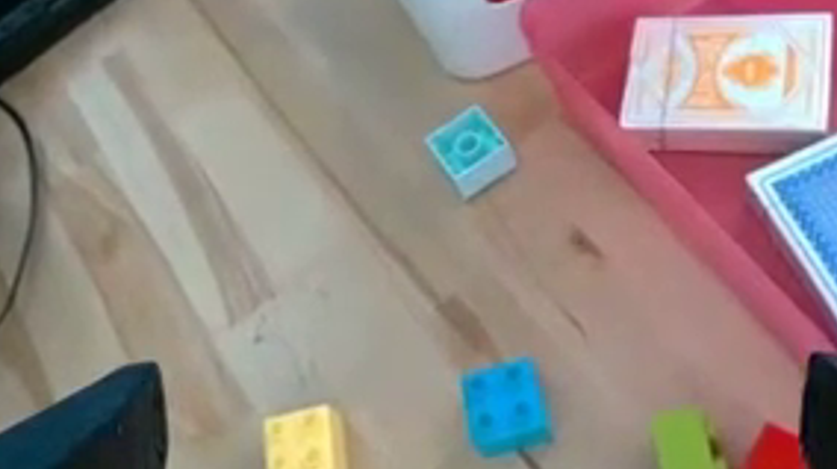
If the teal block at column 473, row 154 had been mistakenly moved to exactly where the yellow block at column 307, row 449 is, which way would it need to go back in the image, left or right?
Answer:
Right
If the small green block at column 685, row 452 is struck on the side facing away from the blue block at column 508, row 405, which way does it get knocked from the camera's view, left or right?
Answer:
Left
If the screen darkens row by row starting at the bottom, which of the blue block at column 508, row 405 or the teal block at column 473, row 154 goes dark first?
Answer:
The blue block
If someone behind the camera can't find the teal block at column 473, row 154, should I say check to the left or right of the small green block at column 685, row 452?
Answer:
Left
